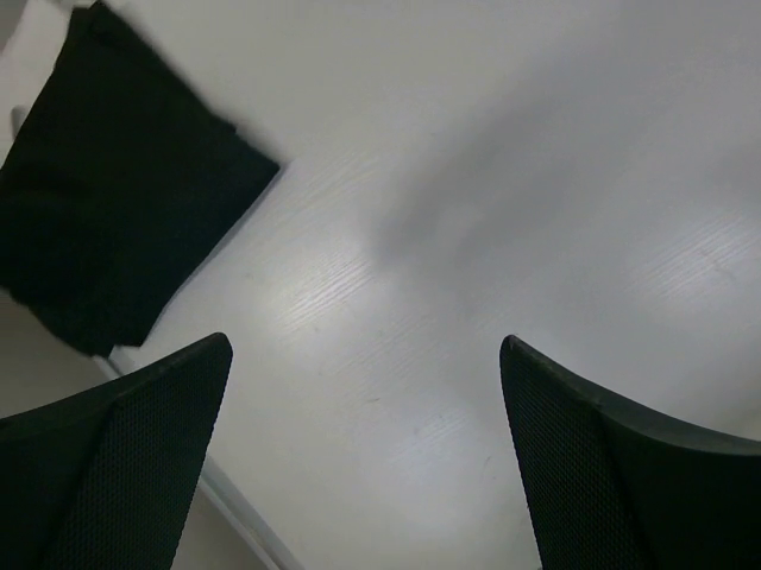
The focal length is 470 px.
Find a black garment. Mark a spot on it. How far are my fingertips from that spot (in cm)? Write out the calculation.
Where the fingertips would meet: at (361, 341), depth ≈ 14.9 cm
Black garment: at (125, 181), depth ≈ 39.4 cm
Ahead = object depth − fingertip depth = 39.4 − 14.9 = 24.5 cm
Right of the fingertips ≈ -21.1 cm
Down from the fingertips ≈ -10.9 cm
Distance = √(ahead² + right² + down²) = √(24.5² + (-21.1)² + (-10.9)²) = 34.1 cm
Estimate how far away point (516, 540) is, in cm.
47.4
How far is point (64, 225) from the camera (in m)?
0.40
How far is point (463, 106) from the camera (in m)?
0.41
